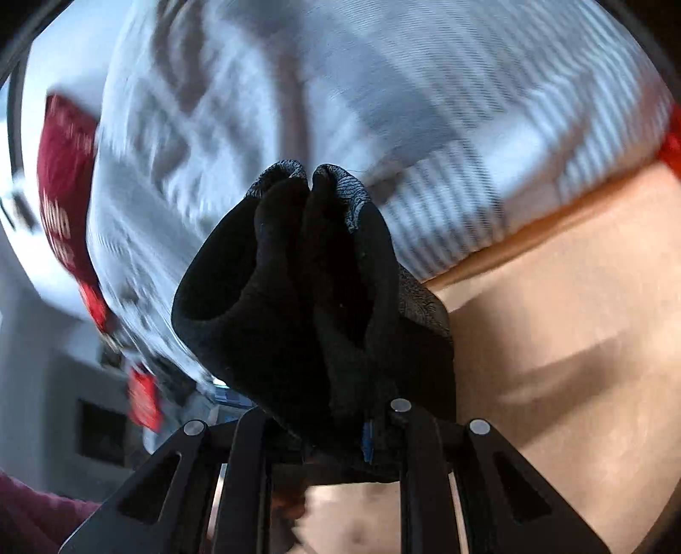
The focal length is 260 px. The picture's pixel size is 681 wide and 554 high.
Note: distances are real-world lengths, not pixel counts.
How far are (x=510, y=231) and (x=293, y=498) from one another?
29.7 centimetres

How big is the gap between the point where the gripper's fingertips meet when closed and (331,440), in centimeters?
5.6

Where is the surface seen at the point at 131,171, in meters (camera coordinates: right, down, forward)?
(-0.308, -0.180, 0.275)

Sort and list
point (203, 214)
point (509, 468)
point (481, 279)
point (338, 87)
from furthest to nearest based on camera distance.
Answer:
1. point (203, 214)
2. point (481, 279)
3. point (338, 87)
4. point (509, 468)

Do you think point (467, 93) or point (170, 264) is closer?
point (467, 93)

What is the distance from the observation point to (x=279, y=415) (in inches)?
2.66

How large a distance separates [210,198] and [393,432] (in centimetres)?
31.0

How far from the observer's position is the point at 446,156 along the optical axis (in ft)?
0.558

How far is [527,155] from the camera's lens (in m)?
0.137

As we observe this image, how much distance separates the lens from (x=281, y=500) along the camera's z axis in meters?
0.152

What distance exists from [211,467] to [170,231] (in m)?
0.412

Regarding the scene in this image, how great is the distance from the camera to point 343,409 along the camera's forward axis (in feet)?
0.247

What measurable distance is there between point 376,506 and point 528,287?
0.911 ft

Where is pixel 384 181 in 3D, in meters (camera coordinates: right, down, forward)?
(0.041, -0.091, 0.203)

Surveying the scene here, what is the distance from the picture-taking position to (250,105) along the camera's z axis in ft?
0.607

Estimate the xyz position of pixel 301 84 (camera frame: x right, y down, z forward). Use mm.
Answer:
(-29, -171, 167)

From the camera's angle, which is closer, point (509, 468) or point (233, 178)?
point (509, 468)

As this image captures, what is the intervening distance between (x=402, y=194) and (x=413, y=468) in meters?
0.200

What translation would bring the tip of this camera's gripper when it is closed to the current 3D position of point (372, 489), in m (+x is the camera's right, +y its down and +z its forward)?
(0.040, 0.188, 0.104)

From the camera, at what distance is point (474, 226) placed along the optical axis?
0.660 feet

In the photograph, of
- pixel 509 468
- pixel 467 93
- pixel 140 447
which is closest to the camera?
pixel 509 468

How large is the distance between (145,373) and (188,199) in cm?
161.0

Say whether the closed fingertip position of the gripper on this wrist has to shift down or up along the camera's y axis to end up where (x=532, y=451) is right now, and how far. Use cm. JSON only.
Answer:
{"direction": "down", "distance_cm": 8.6}

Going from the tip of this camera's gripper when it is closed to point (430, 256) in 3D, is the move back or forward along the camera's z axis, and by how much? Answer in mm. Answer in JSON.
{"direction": "forward", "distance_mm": 108}

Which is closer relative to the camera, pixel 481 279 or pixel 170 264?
pixel 481 279

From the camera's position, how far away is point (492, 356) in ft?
0.657

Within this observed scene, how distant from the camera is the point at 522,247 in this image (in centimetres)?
20.6
